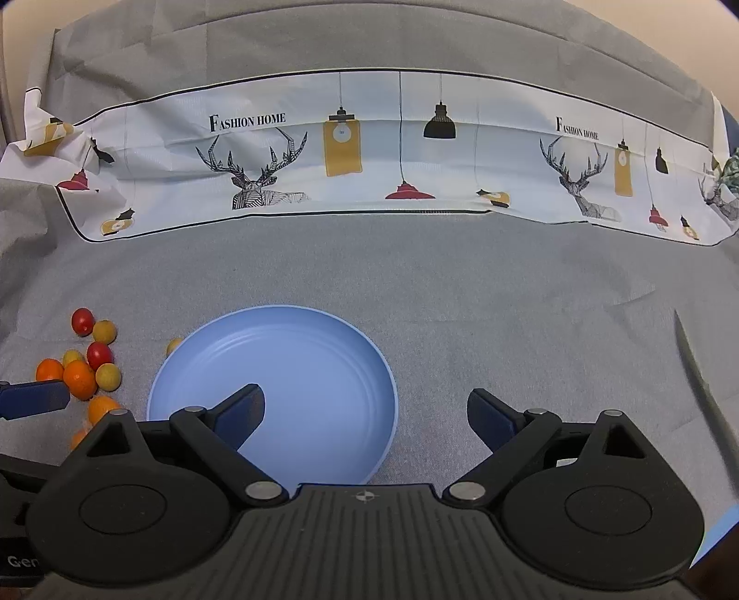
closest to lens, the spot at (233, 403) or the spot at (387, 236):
the spot at (233, 403)
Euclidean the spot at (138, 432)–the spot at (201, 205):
509 mm
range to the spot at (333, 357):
300 mm
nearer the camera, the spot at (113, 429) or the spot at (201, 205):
the spot at (113, 429)
